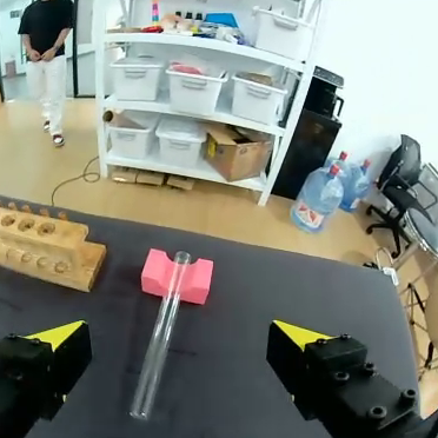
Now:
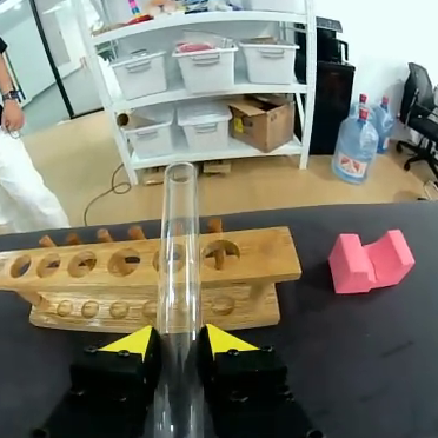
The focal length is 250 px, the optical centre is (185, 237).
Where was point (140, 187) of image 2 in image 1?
[107, 181]
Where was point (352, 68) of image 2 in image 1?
[338, 125]
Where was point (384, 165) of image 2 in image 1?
[345, 223]
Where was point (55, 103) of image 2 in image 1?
[66, 77]
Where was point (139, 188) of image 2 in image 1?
[106, 182]
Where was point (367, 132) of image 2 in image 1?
[332, 188]
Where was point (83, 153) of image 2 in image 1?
[71, 134]
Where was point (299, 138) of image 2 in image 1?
[266, 176]
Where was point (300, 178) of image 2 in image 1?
[255, 213]
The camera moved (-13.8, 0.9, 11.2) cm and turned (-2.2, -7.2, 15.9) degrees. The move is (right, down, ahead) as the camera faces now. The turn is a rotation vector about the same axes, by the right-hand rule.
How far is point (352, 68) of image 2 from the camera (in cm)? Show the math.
In image 1: (338, 125)
Lens distortion: too large to triangulate
Depth ≈ 100.2 cm
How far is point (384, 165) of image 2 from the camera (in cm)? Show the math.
In image 1: (345, 223)
Lens distortion: too large to triangulate
Depth ≈ 140.3 cm
